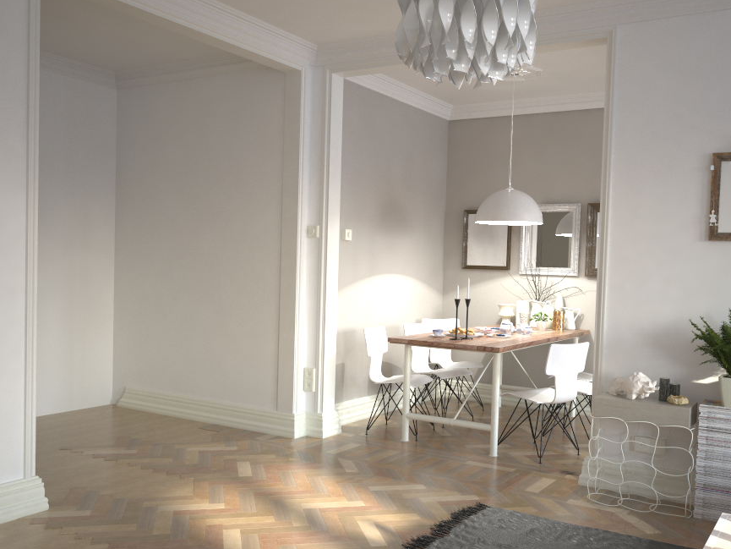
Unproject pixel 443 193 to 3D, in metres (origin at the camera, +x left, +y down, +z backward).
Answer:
(-0.75, -0.78, -7.21)

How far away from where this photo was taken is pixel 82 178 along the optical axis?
619 cm

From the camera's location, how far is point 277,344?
5482mm

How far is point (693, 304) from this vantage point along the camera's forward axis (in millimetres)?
4042

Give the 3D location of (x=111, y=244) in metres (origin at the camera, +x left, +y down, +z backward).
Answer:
(2.15, -0.26, -6.44)

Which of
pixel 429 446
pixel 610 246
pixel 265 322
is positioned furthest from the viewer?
pixel 265 322

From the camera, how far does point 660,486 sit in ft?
13.4

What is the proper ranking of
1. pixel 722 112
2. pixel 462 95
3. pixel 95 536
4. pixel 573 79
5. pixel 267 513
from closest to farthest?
pixel 95 536, pixel 267 513, pixel 722 112, pixel 573 79, pixel 462 95

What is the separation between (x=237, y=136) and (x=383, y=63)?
4.20 ft

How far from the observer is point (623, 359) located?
4.24m

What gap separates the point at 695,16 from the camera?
4.05 m

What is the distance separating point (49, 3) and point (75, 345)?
270 cm

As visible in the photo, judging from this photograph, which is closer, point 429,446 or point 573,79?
point 429,446

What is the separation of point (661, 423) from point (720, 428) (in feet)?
0.93

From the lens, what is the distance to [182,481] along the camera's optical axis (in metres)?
4.25

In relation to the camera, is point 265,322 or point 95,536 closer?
point 95,536

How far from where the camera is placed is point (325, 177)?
5413mm

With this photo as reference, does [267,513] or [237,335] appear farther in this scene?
[237,335]

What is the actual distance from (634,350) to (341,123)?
8.64ft

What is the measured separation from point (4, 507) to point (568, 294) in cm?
472

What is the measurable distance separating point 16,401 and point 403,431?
104 inches

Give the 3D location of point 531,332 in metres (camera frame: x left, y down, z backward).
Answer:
(-1.29, 0.45, -5.80)

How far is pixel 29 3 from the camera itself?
363cm
